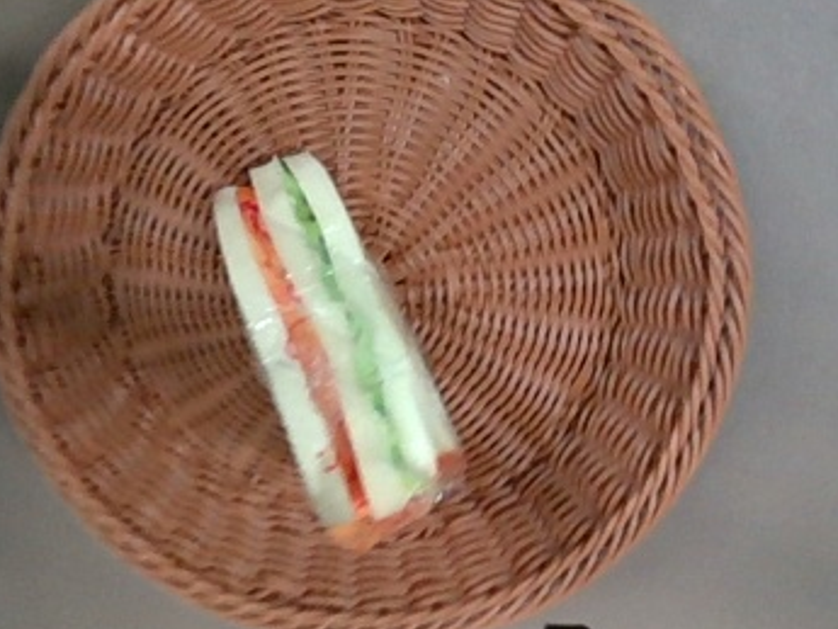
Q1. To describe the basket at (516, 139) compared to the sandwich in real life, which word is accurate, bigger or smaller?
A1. bigger

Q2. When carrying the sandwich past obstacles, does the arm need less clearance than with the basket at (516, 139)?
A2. yes

